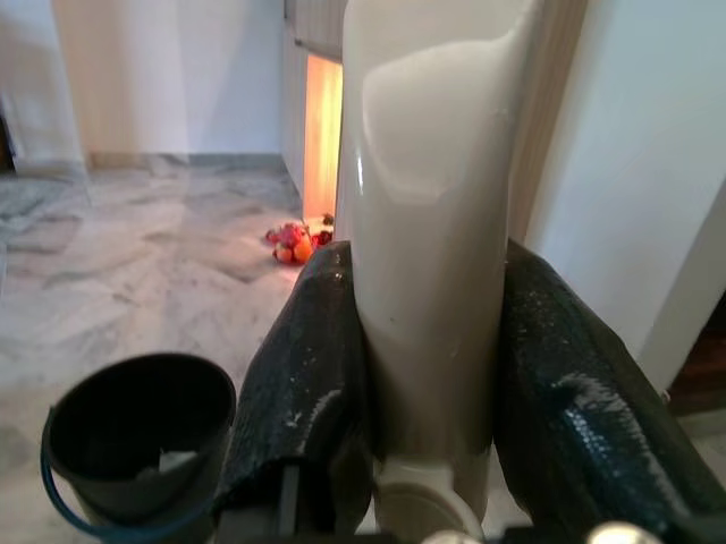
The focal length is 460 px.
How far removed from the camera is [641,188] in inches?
35.91

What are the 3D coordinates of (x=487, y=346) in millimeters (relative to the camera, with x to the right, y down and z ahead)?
(16, 11, 61)

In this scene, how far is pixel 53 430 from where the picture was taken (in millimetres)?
715

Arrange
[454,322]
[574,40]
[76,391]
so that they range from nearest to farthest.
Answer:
[454,322]
[76,391]
[574,40]

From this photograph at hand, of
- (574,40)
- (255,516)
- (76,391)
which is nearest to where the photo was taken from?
(255,516)

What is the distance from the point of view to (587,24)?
0.971 metres

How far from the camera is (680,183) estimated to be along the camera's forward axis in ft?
2.776

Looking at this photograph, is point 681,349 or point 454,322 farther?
point 681,349

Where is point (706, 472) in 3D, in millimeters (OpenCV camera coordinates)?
(52, 31, 70)

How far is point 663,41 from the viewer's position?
33.60 inches

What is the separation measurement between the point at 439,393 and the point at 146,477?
737mm

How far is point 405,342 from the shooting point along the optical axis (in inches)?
2.38

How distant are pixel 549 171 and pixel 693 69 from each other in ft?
1.216

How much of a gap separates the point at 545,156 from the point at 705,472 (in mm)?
1161

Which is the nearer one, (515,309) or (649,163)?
(515,309)

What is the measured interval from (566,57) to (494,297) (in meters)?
1.127

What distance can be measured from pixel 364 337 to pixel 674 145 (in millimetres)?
1001

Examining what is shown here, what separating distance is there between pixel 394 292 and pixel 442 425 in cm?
2.1

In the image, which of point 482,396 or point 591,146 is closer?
point 482,396

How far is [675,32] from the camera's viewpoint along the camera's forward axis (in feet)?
2.738

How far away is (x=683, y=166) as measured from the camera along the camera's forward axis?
2.749ft

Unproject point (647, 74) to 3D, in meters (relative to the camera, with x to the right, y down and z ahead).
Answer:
(0.546, -0.368, 0.882)

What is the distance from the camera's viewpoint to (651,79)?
875mm
